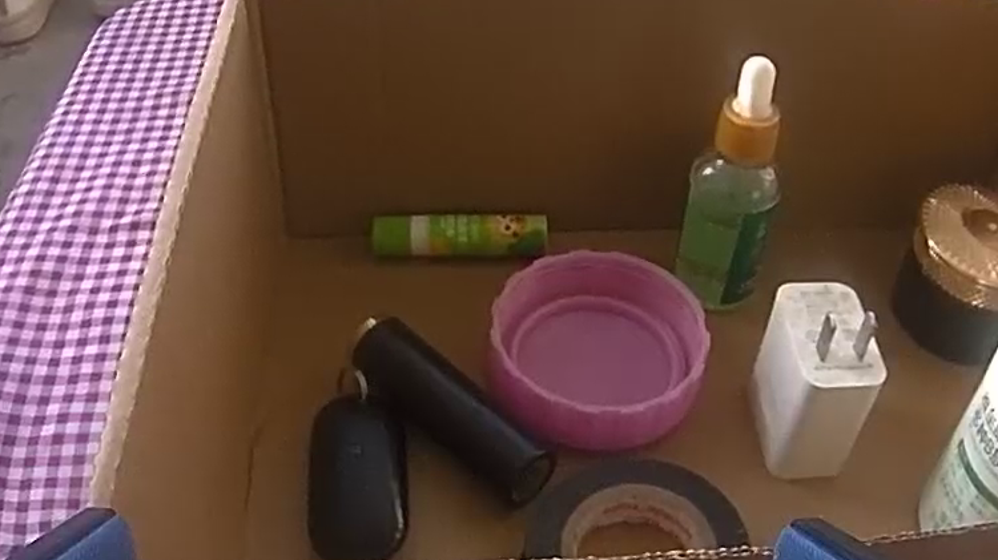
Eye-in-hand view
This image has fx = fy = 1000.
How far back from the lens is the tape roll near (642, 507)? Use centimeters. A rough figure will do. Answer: Approx. 28 cm
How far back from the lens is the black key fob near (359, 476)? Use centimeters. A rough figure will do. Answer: Approx. 28 cm
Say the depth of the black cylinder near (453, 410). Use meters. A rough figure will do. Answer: Approx. 0.29 m
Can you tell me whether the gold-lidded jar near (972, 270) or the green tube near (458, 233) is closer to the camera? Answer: The gold-lidded jar
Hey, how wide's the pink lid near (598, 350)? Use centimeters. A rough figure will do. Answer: Approx. 7 cm
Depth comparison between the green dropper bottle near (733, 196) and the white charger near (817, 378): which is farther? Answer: The green dropper bottle
